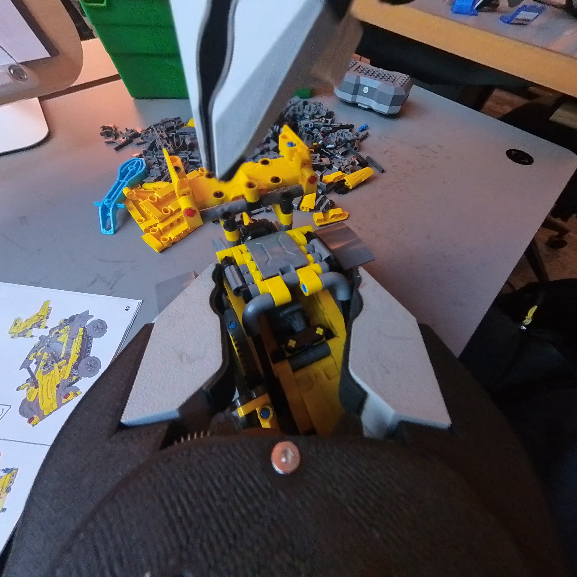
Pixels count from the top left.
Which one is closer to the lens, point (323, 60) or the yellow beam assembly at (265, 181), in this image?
point (323, 60)
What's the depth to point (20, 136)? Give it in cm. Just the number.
28.7
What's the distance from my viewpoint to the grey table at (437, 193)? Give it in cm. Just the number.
28.4
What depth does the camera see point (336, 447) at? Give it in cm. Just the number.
5.1
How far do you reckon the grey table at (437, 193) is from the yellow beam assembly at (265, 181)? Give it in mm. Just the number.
252
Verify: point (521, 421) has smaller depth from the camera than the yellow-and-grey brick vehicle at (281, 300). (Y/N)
N.
